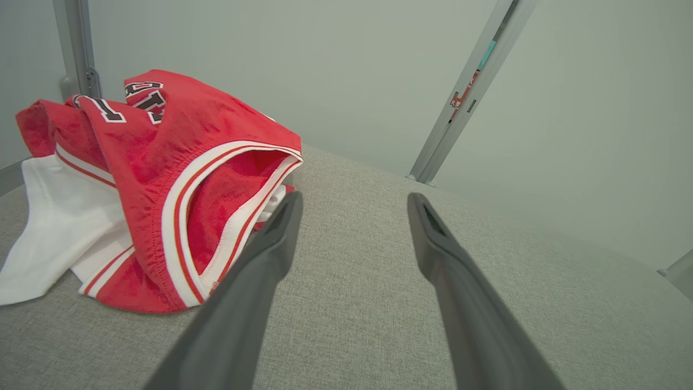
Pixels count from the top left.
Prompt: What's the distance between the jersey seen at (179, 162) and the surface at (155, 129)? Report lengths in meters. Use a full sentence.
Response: The distance separating the jersey seen at (179, 162) and the surface at (155, 129) is roughly 0.030 m.

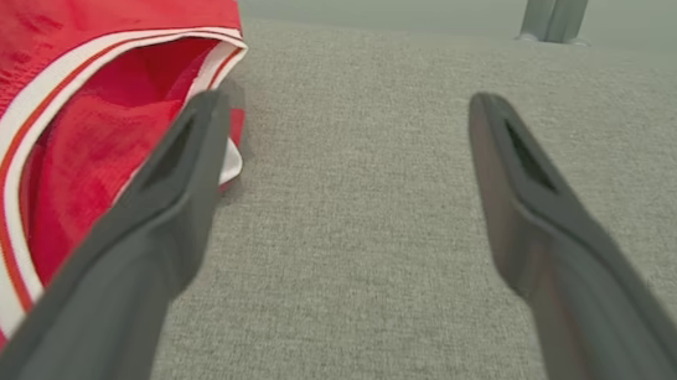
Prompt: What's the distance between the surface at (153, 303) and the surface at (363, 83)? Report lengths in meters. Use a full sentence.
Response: The distance separating the surface at (153, 303) and the surface at (363, 83) is roughly 0.313 m.

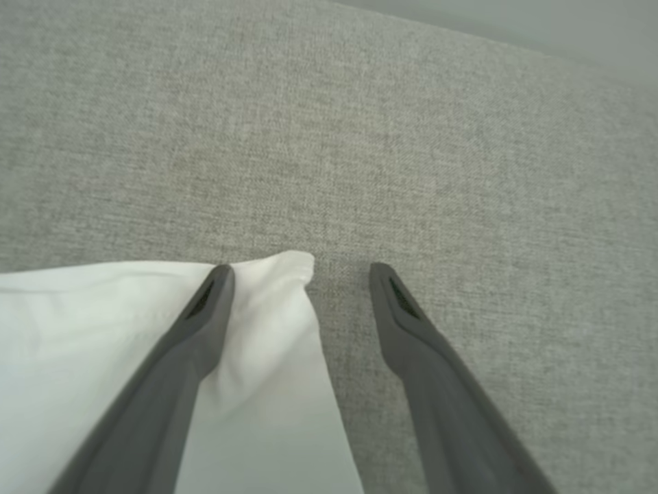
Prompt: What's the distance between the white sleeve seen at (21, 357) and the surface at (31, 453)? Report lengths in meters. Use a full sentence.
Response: The distance separating the white sleeve seen at (21, 357) and the surface at (31, 453) is roughly 0.023 m.

